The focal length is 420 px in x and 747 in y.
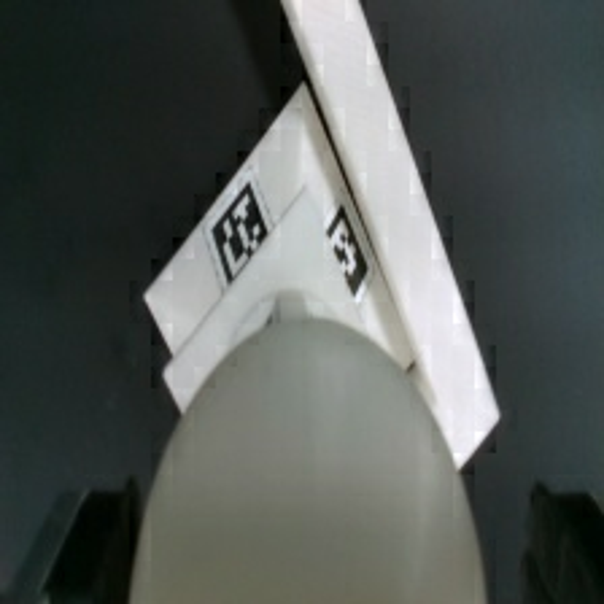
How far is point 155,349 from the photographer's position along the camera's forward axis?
192 mm

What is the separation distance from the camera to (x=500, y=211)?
19.6cm

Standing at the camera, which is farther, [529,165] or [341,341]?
[529,165]

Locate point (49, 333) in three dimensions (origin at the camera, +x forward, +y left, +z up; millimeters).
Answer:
(188, 113, -9)

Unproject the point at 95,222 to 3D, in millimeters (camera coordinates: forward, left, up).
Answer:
(184, 91, 18)

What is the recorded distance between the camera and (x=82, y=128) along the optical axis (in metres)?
0.179

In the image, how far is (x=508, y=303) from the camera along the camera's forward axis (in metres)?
0.201

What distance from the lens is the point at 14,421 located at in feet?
0.628

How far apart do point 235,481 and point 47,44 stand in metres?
0.158

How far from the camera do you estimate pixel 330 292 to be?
132 millimetres

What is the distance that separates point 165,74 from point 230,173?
0.035 metres

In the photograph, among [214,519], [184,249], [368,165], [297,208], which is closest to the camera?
[214,519]

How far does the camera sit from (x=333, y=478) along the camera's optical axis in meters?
0.072

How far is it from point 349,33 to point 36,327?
0.494 ft

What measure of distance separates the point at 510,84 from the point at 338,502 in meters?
0.162

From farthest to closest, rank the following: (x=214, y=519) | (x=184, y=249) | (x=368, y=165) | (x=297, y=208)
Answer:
1. (x=184, y=249)
2. (x=368, y=165)
3. (x=297, y=208)
4. (x=214, y=519)

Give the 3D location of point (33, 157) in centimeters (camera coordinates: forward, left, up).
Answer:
(17.9, 11.4, 3.3)

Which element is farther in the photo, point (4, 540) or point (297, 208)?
point (4, 540)

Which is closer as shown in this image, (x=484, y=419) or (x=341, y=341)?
(x=341, y=341)

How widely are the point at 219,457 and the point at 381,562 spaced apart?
29 millimetres

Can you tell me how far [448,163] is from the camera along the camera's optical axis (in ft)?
0.628

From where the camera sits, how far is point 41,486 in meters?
0.196
